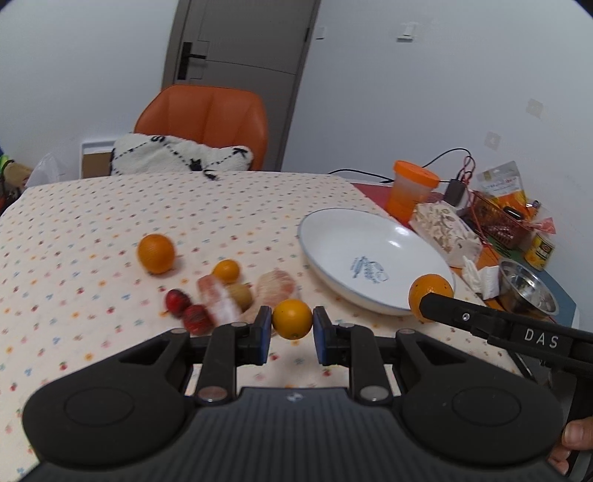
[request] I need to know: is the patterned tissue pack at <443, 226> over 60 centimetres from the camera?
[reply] no
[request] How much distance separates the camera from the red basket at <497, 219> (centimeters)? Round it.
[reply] 61
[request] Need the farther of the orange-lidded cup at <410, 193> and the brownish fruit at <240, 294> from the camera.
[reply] orange-lidded cup
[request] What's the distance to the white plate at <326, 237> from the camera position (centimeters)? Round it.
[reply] 36
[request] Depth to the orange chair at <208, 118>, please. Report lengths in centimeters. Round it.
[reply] 87
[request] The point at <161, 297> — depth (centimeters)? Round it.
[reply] 23
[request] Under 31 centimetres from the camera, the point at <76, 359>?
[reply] yes
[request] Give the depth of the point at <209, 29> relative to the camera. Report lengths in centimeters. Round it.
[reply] 116
